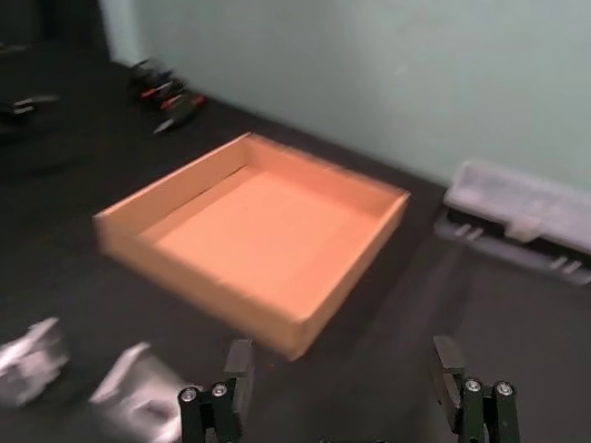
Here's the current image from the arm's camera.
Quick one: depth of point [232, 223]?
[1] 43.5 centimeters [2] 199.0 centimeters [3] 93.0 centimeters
[1]
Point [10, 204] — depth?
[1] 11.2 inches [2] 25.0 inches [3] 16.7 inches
[3]
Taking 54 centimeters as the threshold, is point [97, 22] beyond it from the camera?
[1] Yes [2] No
[1]
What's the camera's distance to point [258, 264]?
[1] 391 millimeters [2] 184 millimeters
[1]
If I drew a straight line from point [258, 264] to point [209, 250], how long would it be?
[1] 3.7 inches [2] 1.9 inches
[2]
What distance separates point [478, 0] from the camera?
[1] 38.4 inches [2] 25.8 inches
[2]
